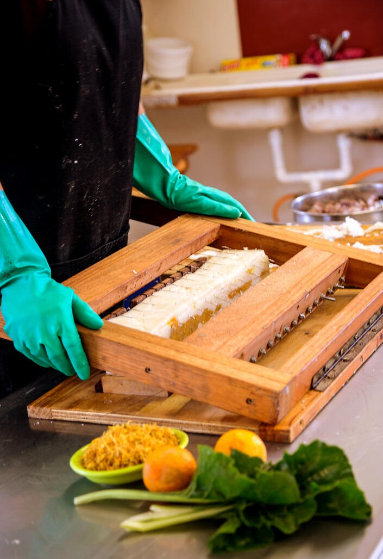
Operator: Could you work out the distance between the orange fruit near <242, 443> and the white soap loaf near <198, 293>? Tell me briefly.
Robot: The distance is about 1.2 feet.
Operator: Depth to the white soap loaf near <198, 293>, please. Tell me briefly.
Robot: It's roughly 5.3 feet from the lens.
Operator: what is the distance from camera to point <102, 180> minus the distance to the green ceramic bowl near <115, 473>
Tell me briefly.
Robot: Approximately 1.7 feet.
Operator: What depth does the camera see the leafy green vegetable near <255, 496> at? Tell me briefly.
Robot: The depth is 4.0 feet.
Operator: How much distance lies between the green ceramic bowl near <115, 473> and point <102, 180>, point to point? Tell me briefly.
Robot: It comes to 2.2 feet.
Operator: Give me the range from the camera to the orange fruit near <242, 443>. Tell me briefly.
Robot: Its depth is about 4.3 feet.
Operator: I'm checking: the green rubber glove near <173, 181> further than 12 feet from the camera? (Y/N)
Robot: N.
